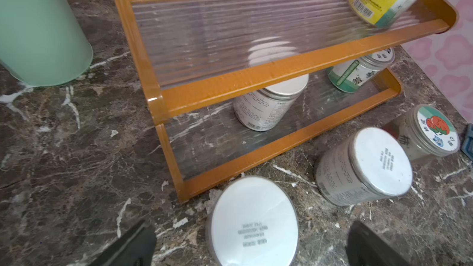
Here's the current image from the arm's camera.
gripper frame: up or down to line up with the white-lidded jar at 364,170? It's down.
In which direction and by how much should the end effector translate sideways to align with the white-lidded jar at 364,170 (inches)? That's 5.5 inches right.
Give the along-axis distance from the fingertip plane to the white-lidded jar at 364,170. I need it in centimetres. 12.7 centimetres.
